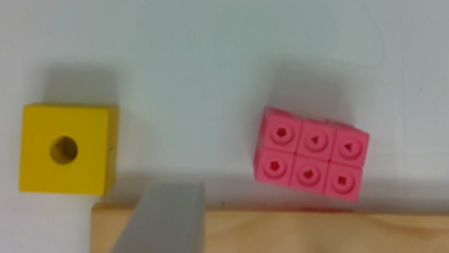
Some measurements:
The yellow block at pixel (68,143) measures 5.3 cm across.
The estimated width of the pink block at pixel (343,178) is 1.9 cm.
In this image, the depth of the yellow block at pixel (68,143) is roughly 34.9 cm.
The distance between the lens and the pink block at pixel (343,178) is 32.5 cm.
